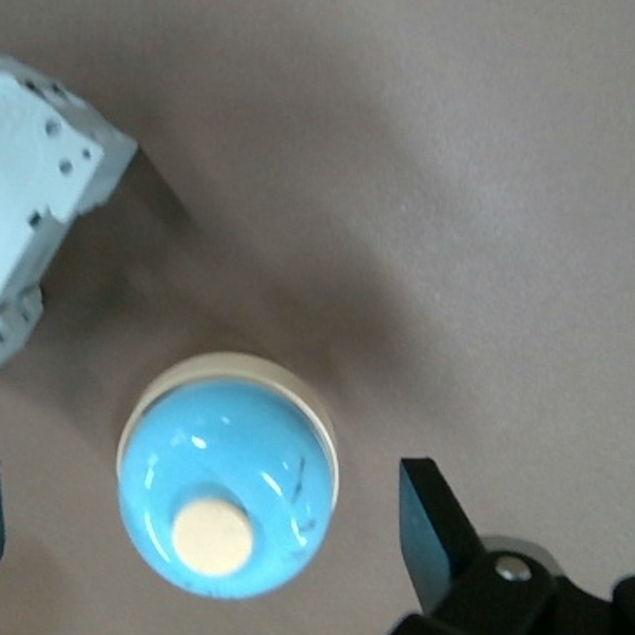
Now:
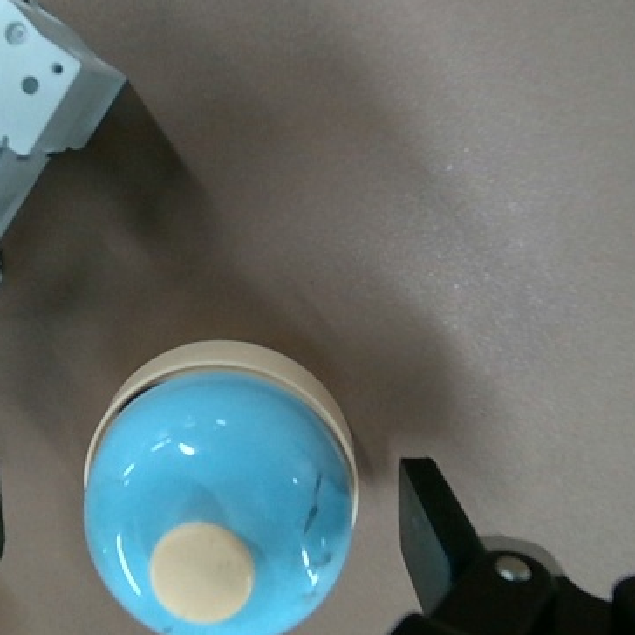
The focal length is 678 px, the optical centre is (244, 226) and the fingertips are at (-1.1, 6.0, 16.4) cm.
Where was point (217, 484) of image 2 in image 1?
[223, 470]
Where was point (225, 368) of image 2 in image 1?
[228, 377]
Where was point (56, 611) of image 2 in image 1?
[97, 578]
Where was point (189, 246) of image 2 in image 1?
[195, 273]
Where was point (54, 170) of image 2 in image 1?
[82, 220]
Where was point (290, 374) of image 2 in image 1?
[281, 379]
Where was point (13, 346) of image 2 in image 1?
[54, 360]
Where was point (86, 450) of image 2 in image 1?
[117, 445]
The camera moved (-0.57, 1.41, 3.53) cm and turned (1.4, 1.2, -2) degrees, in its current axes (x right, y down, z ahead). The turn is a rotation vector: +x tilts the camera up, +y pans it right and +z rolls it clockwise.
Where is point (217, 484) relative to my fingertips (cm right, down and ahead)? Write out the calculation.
In image 1: (223, 470)
Lens distortion: small
Corrected for the turn = (223, 470) rotated by (-1.4, -1.2, 2) degrees = (200, 488)
Disparity in x = 200 − 217 = -17 px
Pixels from centre = 200 − 244 = -44 px
Depth = (focal length × move right − pixels from centre × move ahead) / disparity = (678 × (-0.57) − (-44) × 3.53) / (-17) = (-386.46 − (-155.32)) / (-17) = -231.14 / (-17) = 13.6 cm
Right of the camera = (x − centre x) × depth / focal length = (217 − 244) × 13.6 / 678 = -0.5 cm
Down from the camera = (y − centre y) × depth / focal length = (484 − 226) × 13.6 / 678 = 5.2 cm
From the fingertips = (right, down, depth) − fingertips = (-0.5, 5.2, 13.6) − (-1.1, 6.0, 16.4) = (0.6, -0.8, -2.8) cm
Between the fingers? maybe
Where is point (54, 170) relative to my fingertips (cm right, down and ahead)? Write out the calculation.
In image 1: (82, 220)
Lens distortion: small
Corrected for the turn = (82, 220) rotated by (-1.4, -1.2, 2) degrees = (67, 231)
Disparity in y = 231 − 170 = 61 px
Pixels from centre = 231 − 226 = 5 px
Depth = (focal length × move down − pixels from centre × move ahead) / disparity = (678 × 1.41 − 5 × 3.53) / 61 = (955.98 − 17.65) / 61 = 938.33 / 61 = 15.4 cm
Right of the camera = (x − centre x) × depth / focal length = (54 − 244) × 15.4 / 678 = -4.3 cm
Down from the camera = (y − centre y) × depth / focal length = (170 − 226) × 15.4 / 678 = -1.3 cm
From the fingertips = (right, down, depth) − fingertips = (-4.3, -1.3, 15.4) − (-1.1, 6.0, 16.4) = (-3.2, -7.3, -1.0) cm
Between the fingers? no
